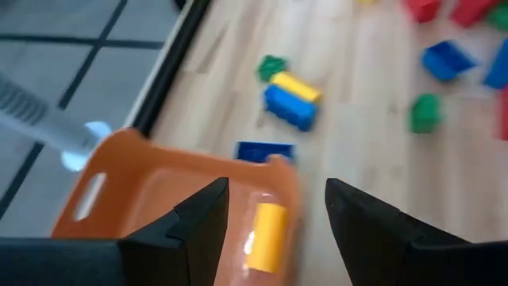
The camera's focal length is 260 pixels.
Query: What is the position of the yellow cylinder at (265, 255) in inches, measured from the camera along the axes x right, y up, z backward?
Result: (0.3, -3.9, -9.1)
